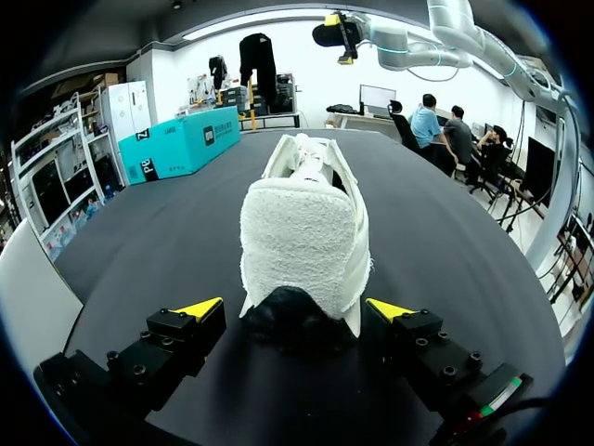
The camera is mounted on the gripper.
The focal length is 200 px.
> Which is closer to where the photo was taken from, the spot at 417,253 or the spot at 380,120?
the spot at 417,253
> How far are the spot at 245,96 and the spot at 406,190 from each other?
111.7 inches
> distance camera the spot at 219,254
8.2 inches
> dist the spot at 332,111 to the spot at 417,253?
111.1 inches
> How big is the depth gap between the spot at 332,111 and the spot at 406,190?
82.3 inches
